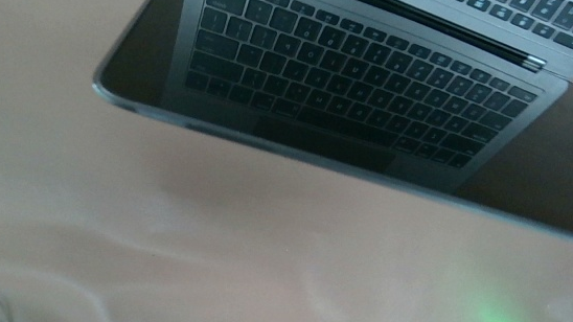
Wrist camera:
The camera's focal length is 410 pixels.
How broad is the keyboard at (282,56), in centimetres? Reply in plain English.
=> Close to 8.7 centimeters.
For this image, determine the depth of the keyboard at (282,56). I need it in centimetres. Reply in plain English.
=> 29.6 centimeters.
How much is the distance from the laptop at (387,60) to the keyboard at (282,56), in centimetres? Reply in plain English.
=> Estimated: 7.8 centimeters.
